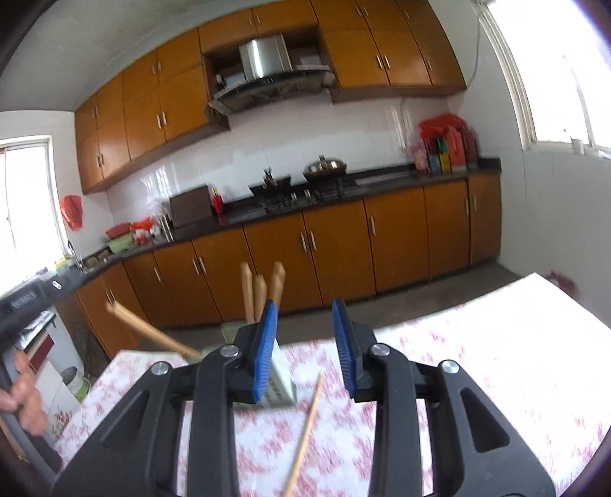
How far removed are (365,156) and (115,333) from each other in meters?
2.373

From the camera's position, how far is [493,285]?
1243 millimetres

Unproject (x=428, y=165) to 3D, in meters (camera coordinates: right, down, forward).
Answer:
(1.005, -0.681, 1.633)

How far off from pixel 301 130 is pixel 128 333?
2.097 m

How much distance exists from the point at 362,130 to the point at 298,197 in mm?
826

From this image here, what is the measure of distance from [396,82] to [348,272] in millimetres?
1379

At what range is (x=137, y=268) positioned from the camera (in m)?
1.469

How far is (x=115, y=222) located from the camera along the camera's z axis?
6.358 feet

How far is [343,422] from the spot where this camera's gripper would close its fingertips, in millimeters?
251

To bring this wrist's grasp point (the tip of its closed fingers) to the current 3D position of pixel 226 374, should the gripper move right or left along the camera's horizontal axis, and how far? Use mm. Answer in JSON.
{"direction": "left", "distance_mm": 27}

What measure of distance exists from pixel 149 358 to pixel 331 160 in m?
1.425

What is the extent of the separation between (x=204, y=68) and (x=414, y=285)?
2.209 m

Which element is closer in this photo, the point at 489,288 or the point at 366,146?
the point at 489,288

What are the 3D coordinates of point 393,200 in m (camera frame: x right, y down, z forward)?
(0.534, -0.295, 1.313)

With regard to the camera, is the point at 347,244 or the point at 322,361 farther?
the point at 347,244

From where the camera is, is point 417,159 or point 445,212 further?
point 417,159

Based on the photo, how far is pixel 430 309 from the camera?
4.182 ft

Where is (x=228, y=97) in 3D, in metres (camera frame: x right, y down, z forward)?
(-0.496, -0.989, 1.236)

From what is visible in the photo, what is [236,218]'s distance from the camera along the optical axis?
1.474 metres

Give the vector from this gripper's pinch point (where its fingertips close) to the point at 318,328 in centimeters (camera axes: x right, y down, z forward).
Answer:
(8.8, 45.9, 128.4)

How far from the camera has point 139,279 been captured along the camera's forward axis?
1.499 meters

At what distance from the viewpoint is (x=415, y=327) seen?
0.413m

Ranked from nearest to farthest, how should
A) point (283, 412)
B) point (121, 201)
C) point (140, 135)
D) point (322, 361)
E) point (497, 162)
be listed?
point (283, 412) < point (322, 361) < point (497, 162) < point (140, 135) < point (121, 201)

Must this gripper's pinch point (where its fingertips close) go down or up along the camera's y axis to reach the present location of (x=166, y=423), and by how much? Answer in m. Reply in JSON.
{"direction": "down", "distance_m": 0.018}

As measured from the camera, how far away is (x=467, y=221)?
1.334 metres

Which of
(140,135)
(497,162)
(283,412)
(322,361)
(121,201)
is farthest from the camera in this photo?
(121,201)

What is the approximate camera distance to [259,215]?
1.373 meters
